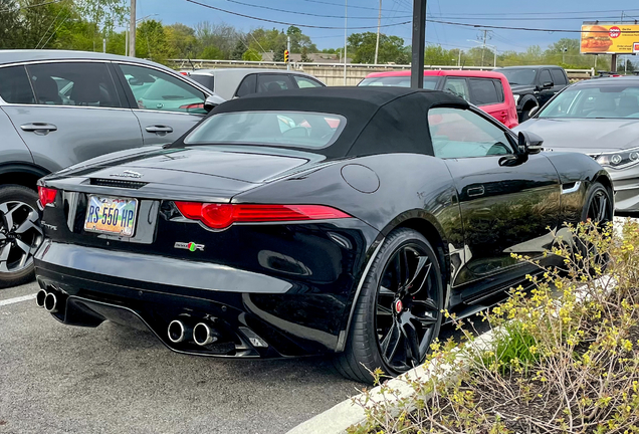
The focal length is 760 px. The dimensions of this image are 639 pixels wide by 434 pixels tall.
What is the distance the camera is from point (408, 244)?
374 cm

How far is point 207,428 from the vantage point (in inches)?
128

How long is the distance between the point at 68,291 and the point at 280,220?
1.15m

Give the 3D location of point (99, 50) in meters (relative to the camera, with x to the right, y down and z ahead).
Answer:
(-22.39, -16.96, 78.00)

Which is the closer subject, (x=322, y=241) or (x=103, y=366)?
(x=322, y=241)

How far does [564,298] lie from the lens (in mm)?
3197

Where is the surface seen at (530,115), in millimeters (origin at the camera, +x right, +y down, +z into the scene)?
(2991, -1442, 10812)

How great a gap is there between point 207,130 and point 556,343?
2.61 meters

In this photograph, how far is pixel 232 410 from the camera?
136 inches

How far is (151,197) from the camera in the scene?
344 centimetres

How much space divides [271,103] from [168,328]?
1708 mm

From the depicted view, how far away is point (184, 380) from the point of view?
3826mm

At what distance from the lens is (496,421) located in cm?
242

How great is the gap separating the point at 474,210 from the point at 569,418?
6.06 feet

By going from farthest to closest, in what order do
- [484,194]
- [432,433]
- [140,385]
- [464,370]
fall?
1. [484,194]
2. [140,385]
3. [464,370]
4. [432,433]

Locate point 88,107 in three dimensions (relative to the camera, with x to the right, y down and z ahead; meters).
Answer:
(-1.91, -0.90, 6.33)

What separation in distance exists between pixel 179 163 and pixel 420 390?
5.81 feet

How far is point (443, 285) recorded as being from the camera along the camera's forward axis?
4.08 metres

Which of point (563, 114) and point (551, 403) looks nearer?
point (551, 403)

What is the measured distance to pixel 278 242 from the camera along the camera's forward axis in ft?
10.8

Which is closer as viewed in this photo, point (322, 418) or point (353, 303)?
point (322, 418)

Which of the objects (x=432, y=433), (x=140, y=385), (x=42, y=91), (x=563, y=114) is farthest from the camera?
(x=563, y=114)

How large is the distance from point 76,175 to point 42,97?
7.88 feet
